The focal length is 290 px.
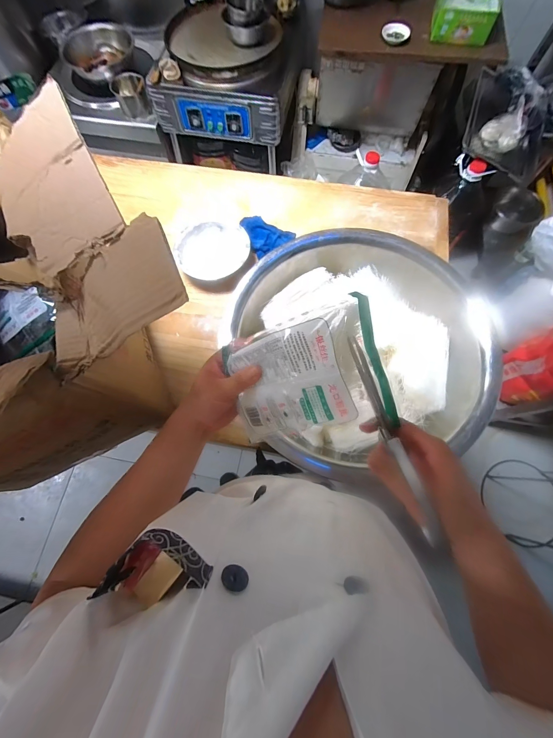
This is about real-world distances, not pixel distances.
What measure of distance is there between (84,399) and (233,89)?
4.930ft

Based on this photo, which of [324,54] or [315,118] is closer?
[324,54]

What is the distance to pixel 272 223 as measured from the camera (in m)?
0.81

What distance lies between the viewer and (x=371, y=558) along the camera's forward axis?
286 mm

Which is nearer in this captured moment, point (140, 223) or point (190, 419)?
point (140, 223)

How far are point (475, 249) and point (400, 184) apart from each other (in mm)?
580

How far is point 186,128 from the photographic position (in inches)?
54.89

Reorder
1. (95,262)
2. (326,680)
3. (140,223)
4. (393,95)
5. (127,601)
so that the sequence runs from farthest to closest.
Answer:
(393,95), (95,262), (140,223), (127,601), (326,680)

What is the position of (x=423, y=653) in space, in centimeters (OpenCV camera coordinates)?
(10.4, 20.2, 20.5)

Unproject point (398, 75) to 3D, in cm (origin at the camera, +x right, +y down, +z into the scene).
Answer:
(55.6, -133.1, 131.2)

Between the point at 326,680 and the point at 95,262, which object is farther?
the point at 95,262

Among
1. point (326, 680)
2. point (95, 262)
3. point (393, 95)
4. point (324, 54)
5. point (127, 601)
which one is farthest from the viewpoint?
point (393, 95)

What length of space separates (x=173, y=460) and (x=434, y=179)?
1995 millimetres

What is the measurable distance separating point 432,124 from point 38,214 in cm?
178.1

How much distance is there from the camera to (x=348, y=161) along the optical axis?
5.319 ft

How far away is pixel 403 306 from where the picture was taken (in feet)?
2.23

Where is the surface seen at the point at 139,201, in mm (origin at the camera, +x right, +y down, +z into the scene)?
(-425, -517, 893)

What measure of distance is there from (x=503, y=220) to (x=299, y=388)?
1.92 m

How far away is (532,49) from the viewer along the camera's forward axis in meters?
1.38

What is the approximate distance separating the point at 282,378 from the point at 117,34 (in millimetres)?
2183

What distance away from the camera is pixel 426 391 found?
571 mm

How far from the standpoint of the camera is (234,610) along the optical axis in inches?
7.81

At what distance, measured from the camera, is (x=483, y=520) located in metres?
0.27
